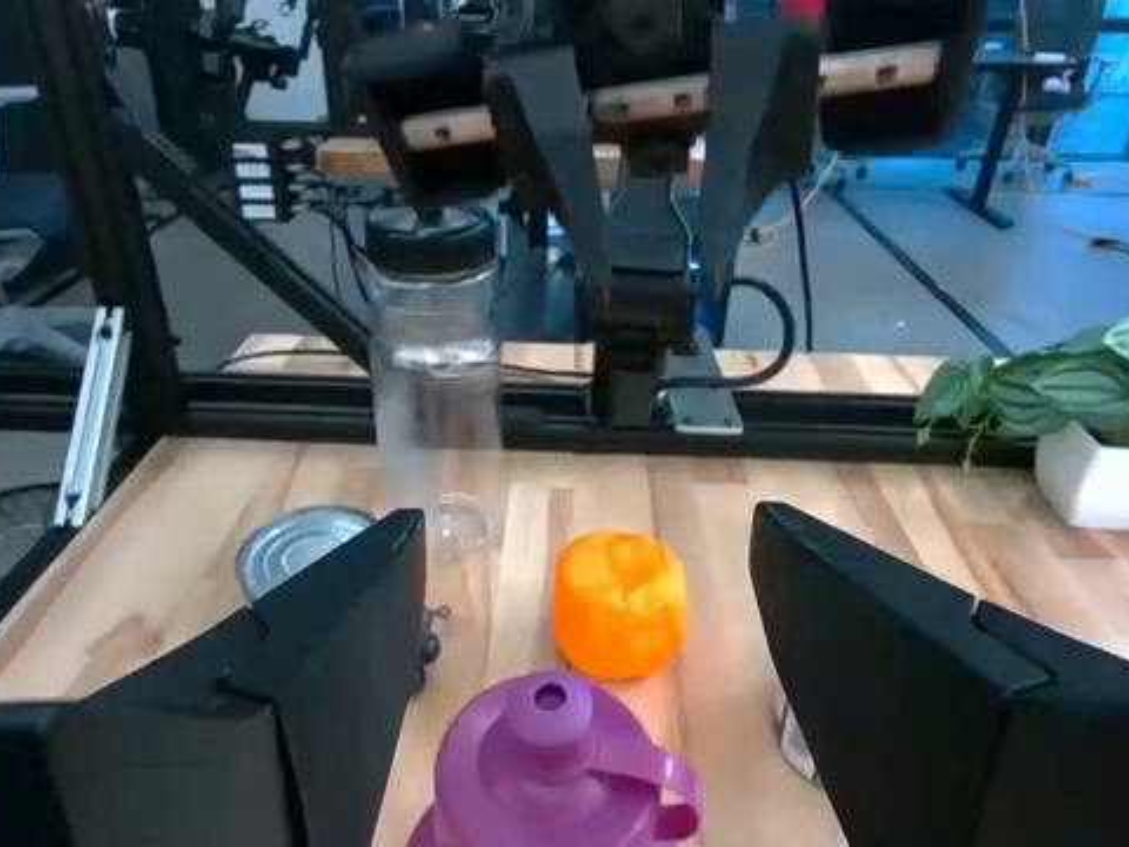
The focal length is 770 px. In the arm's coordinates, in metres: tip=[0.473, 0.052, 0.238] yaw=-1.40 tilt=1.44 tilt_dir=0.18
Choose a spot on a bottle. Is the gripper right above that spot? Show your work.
Bottle: pixel (553, 772)
Spot straight below the gripper: (600, 826)
Offset right in the image ≈ -0.008 m
Offset up in the image ≈ 0.006 m
Image right, in the arm's axes = (cos(yaw), sin(yaw)) = (cos(-1.40), sin(-1.40)) = (0.170, -0.985)
Image up, in the arm's axes = (-sin(yaw), cos(yaw)) = (0.985, 0.170)
Move = offset right * image right + offset up * image up = -0.008 * (0.170, -0.985) + 0.006 * (0.985, 0.170) = (0.005, 0.009) m
Goal = tip + move = (0.473, 0.052) + (0.005, 0.009) = (0.478, 0.061) m
Distance to move = sqrt(0.005^2 + 0.009^2) = 0.010 m
Lined up (within 0.02 m)? 0.010 < 0.02, so yes
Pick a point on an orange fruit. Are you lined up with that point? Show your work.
Orange fruit: pixel (622, 589)
Spot straight below the gripper: (600, 826)
Offset right in the image ≈ 0.027 m
Offset up in the image ≈ 0.203 m
Image right, in the arm's axes = (cos(yaw), sin(yaw)) = (cos(-1.40), sin(-1.40)) = (0.170, -0.985)
Image up, in the arm's axes = (-sin(yaw), cos(yaw)) = (0.985, 0.170)
Move = offset right * image right + offset up * image up = 0.027 * (0.170, -0.985) + 0.203 * (0.985, 0.170) = (0.205, 0.008) m
Goal = tip + move = (0.473, 0.052) + (0.205, 0.008) = (0.678, 0.060) m
Distance to move = sqrt(0.205^2 + 0.008^2) = 0.205 m
Lined up (within 0.02 m)? 0.205 >= 0.02, so no
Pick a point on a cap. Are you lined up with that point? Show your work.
Cap: pixel (424, 245)
Spot straight below the gripper: (600, 826)
Offset right in the image ≈ -0.065 m
Offset up in the image ≈ 0.282 m
Image right, in the arm's axes = (cos(yaw), sin(yaw)) = (cos(-1.40), sin(-1.40)) = (0.170, -0.985)
Image up, in the arm's axes = (-sin(yaw), cos(yaw)) = (0.985, 0.170)
Move = offset right * image right + offset up * image up = -0.065 * (0.170, -0.985) + 0.282 * (0.985, 0.170) = (0.267, 0.112) m
Goal = tip + move = (0.473, 0.052) + (0.267, 0.112) = (0.740, 0.164) m
Distance to move = sqrt(0.267^2 + 0.112^2) = 0.290 m
Lined up (within 0.02 m)? 0.290 >= 0.02, so no
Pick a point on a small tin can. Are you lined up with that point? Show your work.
Small tin can: pixel (309, 530)
Spot straight below the gripper: (600, 826)
Offset right in the image ≈ -0.146 m
Offset up in the image ≈ 0.271 m
Image right, in the arm's axes = (cos(yaw), sin(yaw)) = (cos(-1.40), sin(-1.40)) = (0.170, -0.985)
Image up, in the arm's axes = (-sin(yaw), cos(yaw)) = (0.985, 0.170)
Move = offset right * image right + offset up * image up = -0.146 * (0.170, -0.985) + 0.271 * (0.985, 0.170) = (0.242, 0.190) m
Goal = tip + move = (0.473, 0.052) + (0.242, 0.190) = (0.715, 0.242) m
Distance to move = sqrt(0.242^2 + 0.190^2) = 0.308 m
Lined up (within 0.02 m)? 0.308 >= 0.02, so no
